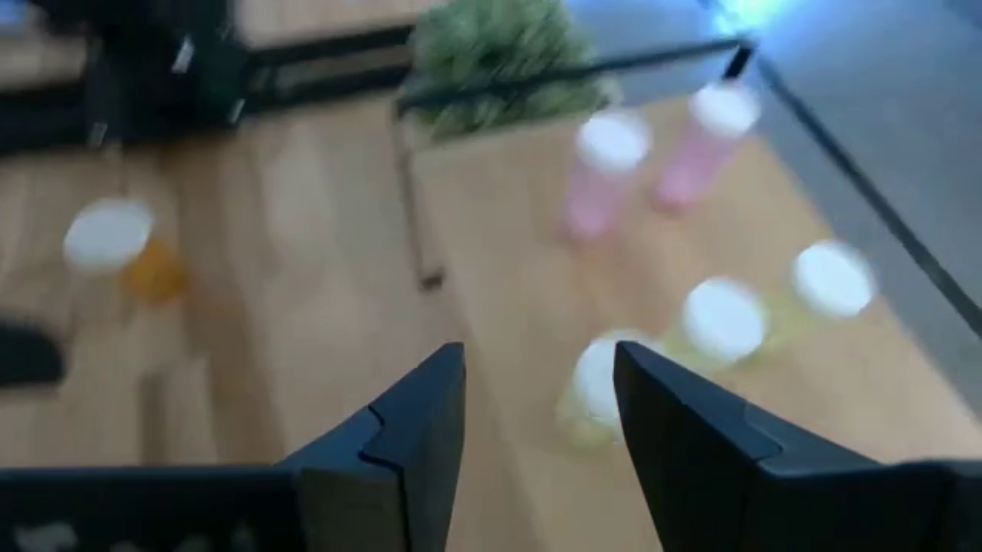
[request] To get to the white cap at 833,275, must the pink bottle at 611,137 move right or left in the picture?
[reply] right
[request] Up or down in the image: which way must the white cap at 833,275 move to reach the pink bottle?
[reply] up
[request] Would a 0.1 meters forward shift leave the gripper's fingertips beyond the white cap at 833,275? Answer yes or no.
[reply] Yes
